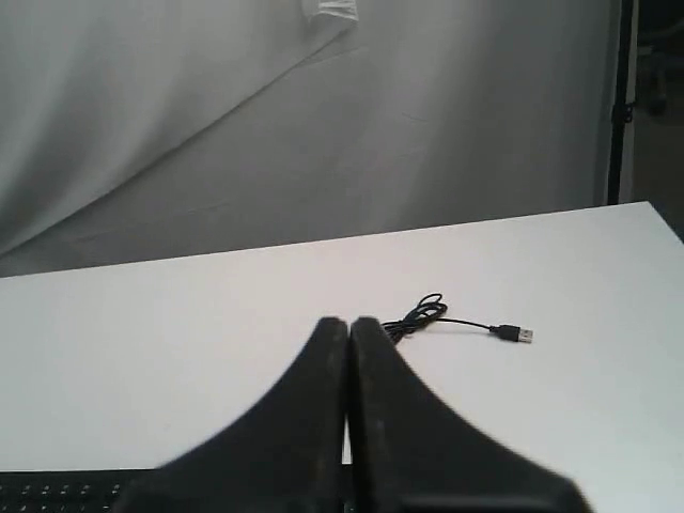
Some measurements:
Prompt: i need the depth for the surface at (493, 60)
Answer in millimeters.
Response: That's 1034 millimeters.

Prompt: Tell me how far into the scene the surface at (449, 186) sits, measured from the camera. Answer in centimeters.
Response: 116.3 centimeters from the camera.

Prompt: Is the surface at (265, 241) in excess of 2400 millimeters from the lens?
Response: no

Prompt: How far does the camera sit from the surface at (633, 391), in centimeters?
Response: I'd say 44.6 centimeters.

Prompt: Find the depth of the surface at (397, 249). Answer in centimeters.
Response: The surface at (397, 249) sits about 69.4 centimeters away.

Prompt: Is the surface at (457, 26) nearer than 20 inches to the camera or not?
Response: no

